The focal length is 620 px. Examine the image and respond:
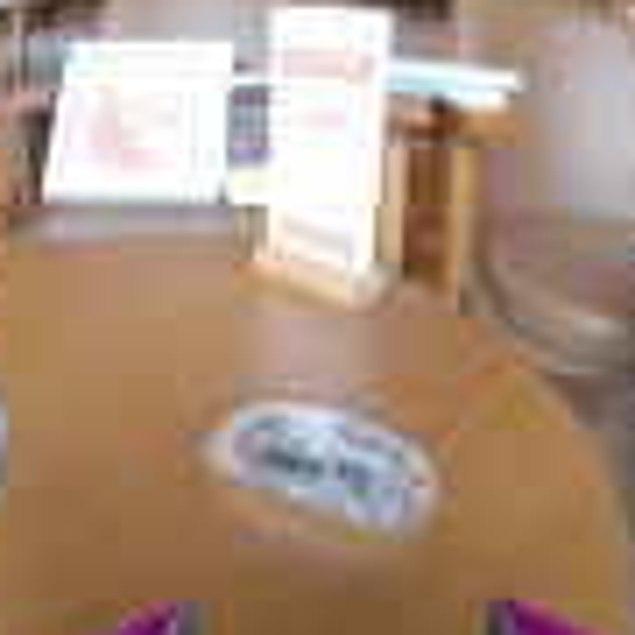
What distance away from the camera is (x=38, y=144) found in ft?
6.59

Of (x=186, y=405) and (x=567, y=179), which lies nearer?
(x=186, y=405)

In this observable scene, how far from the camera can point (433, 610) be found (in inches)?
9.44

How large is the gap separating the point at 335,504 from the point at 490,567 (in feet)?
0.26

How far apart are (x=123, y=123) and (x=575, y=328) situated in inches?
30.31

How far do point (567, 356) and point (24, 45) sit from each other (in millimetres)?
1954

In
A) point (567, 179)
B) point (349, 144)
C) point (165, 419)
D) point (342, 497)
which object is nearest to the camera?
point (342, 497)

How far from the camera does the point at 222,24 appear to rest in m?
1.01

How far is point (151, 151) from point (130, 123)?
6.8 cm

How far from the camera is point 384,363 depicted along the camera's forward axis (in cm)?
40.8

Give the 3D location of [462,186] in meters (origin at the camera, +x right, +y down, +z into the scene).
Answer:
(0.189, -0.176, 0.792)

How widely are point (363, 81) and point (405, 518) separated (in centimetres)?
29.1

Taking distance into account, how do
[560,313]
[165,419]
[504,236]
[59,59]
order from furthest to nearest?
1. [59,59]
2. [504,236]
3. [560,313]
4. [165,419]

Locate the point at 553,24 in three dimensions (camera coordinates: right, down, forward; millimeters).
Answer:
(439, -568, 1021)

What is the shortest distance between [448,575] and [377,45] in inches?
13.02

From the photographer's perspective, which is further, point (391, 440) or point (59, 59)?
point (59, 59)

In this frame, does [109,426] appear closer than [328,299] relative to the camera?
Yes

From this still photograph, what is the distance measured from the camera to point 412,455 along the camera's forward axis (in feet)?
1.03

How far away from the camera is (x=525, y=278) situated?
2.562 feet

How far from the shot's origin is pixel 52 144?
949 millimetres

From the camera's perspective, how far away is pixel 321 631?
0.23 meters

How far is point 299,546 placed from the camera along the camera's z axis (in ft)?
0.88

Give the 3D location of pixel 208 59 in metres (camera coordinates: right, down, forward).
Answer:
(-0.188, -0.442, 0.980)
